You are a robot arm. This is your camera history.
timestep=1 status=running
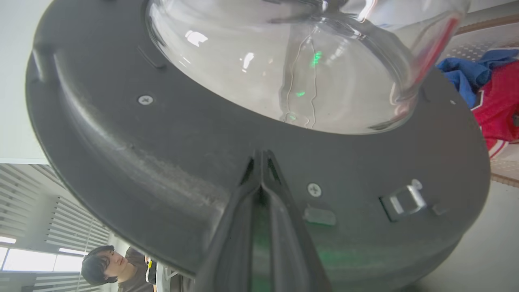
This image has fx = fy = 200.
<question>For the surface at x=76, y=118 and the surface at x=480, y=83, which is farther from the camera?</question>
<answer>The surface at x=480, y=83</answer>
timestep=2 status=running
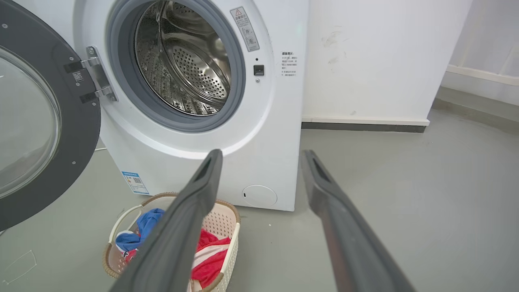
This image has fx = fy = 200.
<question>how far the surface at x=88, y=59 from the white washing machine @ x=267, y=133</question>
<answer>Roughly 48.4 centimetres</answer>
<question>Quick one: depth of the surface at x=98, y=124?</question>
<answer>Roughly 51.9 centimetres</answer>
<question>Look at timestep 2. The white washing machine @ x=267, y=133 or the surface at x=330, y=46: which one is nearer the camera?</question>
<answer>The white washing machine @ x=267, y=133</answer>
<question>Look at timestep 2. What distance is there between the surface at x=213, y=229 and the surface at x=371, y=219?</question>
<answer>Roughly 52.0 centimetres</answer>
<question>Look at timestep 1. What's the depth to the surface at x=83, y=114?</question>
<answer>Roughly 11.6 centimetres</answer>
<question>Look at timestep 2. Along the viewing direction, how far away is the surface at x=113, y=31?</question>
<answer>Roughly 44.5 centimetres</answer>
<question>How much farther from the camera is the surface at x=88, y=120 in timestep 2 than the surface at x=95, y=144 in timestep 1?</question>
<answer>38.3 centimetres</answer>
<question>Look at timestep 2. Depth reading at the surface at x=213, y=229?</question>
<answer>Roughly 63.6 centimetres</answer>
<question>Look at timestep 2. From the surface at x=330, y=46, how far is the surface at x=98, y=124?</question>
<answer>Roughly 92.6 centimetres</answer>
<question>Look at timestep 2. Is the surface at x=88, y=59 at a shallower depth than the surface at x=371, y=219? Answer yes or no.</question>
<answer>Yes</answer>
